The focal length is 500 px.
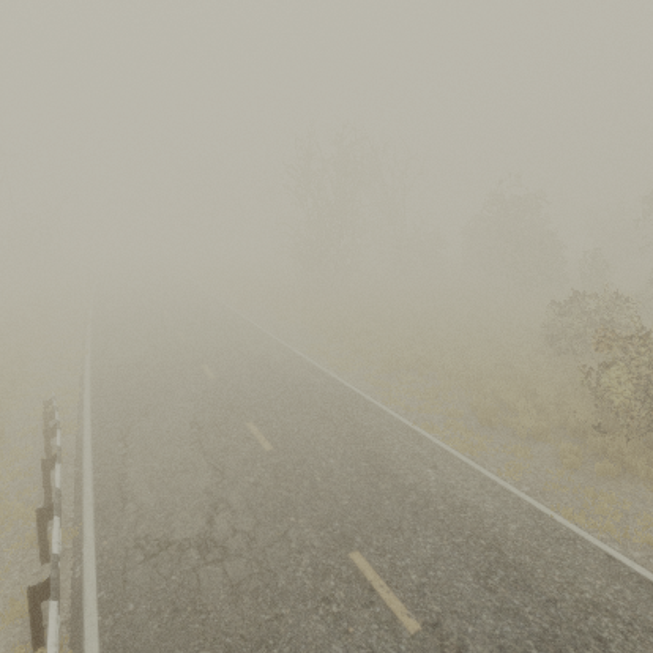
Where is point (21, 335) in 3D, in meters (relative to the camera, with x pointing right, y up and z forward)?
(-14.06, -0.19, 25.36)

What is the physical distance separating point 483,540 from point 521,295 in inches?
928

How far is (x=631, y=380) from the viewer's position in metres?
10.9

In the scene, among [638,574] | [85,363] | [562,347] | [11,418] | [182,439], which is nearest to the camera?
[638,574]

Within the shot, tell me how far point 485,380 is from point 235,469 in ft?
26.6

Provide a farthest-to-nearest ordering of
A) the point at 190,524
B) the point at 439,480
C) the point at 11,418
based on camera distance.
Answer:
the point at 11,418 > the point at 439,480 > the point at 190,524

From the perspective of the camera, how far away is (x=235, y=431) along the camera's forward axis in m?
13.3

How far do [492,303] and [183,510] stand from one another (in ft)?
73.7

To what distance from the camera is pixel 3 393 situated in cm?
1785

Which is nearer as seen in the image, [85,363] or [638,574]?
[638,574]

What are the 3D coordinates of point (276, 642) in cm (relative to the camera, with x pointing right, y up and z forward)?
(-57, -395, 711)

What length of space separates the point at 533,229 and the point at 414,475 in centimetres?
2864

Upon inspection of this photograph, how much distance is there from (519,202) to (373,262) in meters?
18.4

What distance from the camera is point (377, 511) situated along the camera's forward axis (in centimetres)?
959

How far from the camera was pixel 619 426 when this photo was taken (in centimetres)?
1210

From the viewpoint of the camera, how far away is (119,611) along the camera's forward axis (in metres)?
8.02

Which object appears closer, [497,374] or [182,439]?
[182,439]

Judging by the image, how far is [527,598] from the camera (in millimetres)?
7373

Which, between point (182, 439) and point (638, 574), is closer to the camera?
point (638, 574)

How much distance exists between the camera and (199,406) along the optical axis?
1515cm

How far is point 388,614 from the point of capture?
7319 millimetres

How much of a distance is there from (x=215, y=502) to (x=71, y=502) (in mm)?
3068
